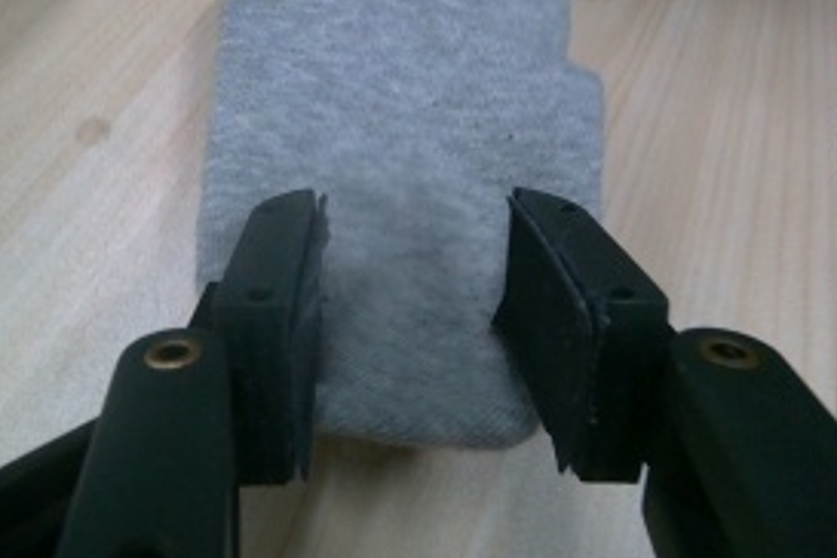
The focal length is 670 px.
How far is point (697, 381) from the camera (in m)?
0.06
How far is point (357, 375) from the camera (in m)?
0.09
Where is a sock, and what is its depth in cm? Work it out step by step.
Position in the image: (406, 124)
Opposite edges: (208, 127), (601, 173)
Size in the image = sqrt((601 - 208)^2 + (173 - 127)^2) = 396 px
True size: about 6.7 cm
Depth = focal length * true size / size in the image = 670 * 6.7 / 396 = 11.3 cm
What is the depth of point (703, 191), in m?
0.15
